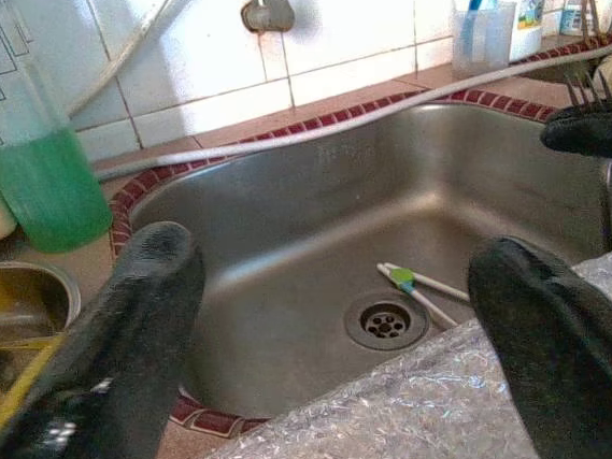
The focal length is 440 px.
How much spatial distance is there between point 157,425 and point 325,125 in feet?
1.461

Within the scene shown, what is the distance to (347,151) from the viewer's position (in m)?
0.504

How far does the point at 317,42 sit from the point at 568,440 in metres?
0.536

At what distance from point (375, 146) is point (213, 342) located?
28.9 cm

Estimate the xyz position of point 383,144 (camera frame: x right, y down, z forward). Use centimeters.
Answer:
(9.3, -10.2, 52.2)

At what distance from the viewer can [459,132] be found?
1.695ft

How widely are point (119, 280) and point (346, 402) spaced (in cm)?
11.3

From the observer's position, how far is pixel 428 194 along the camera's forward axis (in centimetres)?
56.2

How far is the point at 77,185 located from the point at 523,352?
31.8cm

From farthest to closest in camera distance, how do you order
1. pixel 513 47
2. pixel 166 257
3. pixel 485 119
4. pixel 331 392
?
pixel 513 47 > pixel 485 119 > pixel 331 392 > pixel 166 257

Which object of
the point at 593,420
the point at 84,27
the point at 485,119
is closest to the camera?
the point at 593,420

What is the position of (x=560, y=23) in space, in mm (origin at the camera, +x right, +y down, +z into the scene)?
(405, -329, 683)

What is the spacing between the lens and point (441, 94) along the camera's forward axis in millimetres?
513

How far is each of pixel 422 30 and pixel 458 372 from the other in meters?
0.550

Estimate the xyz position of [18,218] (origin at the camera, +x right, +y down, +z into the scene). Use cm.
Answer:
(-20.6, -0.8, 30.9)

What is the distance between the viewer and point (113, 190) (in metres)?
0.407

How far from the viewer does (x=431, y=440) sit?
0.474ft

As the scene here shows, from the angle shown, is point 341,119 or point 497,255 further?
point 341,119

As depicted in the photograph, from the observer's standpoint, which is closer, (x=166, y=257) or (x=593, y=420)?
(x=593, y=420)

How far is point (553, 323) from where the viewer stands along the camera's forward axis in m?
0.071

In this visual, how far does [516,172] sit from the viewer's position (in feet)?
1.552

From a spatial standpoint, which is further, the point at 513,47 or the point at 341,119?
the point at 513,47

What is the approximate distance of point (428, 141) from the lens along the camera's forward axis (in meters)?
0.532
